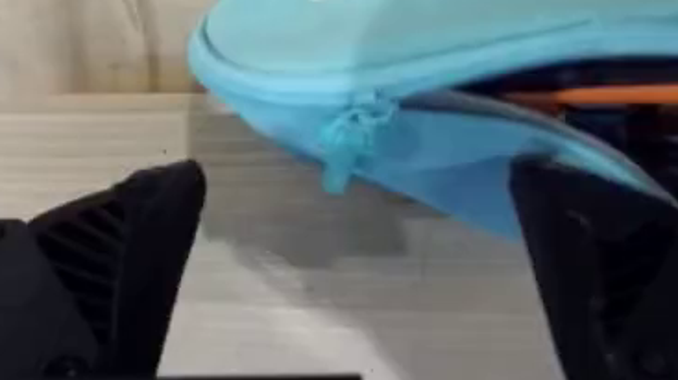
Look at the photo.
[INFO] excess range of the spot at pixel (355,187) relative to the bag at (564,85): 5.9 cm
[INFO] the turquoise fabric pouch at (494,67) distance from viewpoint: 18.6 cm
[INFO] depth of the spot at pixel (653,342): 9.8 cm
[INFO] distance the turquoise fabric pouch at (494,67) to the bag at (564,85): 4.5 cm
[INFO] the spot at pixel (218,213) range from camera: 28.8 cm
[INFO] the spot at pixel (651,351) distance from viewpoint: 9.6 cm
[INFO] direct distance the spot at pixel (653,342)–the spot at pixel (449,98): 10.5 cm
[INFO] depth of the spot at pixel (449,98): 19.0 cm
